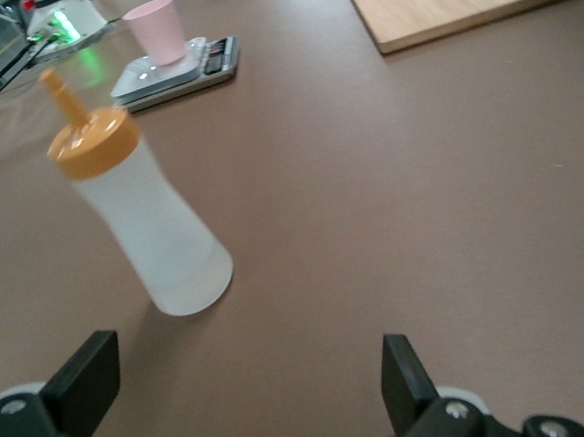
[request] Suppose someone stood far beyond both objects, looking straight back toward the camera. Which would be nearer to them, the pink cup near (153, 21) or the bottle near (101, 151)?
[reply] the pink cup
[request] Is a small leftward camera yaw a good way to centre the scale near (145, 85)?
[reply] yes
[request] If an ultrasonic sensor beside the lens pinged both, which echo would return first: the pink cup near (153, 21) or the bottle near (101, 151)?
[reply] the bottle
